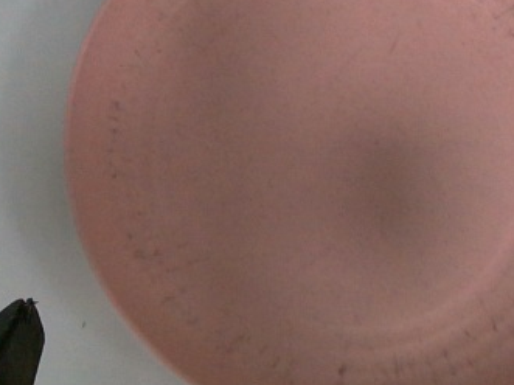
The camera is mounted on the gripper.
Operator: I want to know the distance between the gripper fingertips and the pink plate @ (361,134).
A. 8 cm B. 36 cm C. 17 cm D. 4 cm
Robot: C
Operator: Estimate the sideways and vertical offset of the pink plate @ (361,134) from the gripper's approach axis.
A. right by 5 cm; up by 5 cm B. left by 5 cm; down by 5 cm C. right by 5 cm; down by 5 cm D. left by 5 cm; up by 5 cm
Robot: C
